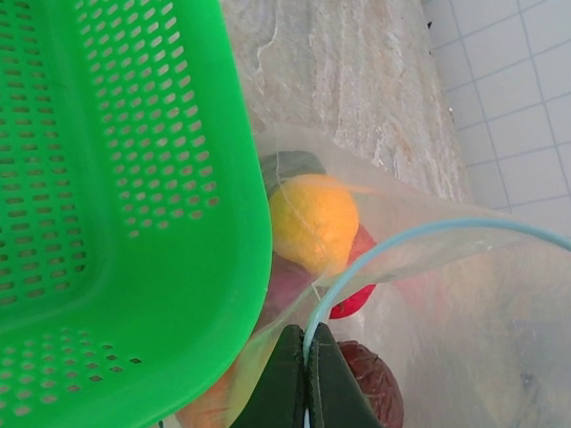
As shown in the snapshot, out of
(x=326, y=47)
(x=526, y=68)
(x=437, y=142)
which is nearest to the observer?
(x=326, y=47)

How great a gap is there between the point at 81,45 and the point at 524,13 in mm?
645

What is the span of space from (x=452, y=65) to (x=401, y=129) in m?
0.279

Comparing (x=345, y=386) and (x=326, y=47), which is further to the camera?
(x=326, y=47)

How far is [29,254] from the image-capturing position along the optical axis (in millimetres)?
205

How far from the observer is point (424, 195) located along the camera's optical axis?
504mm

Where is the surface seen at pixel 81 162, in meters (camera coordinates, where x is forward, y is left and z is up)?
(0.228, 0.112, 0.029)

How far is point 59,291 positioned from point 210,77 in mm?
131

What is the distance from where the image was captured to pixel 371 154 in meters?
0.443

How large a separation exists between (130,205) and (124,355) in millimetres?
85

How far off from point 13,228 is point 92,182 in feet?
0.146

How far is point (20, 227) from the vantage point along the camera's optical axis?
204 mm

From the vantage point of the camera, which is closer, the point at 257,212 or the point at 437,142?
the point at 257,212

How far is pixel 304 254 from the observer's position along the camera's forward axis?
0.792ft

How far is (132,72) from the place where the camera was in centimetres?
21.1

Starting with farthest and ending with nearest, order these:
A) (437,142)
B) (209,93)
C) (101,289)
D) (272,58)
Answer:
1. (437,142)
2. (272,58)
3. (101,289)
4. (209,93)

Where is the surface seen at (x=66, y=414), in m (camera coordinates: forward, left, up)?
(0.128, 0.067, -0.061)

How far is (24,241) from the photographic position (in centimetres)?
20.4

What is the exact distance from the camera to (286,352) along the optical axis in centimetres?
7.7

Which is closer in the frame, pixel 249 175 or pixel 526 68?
pixel 249 175

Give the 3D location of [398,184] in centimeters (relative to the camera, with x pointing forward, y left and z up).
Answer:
(46.7, -13.0, 3.4)

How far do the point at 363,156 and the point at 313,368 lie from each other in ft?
1.245

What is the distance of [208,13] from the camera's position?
18.8cm
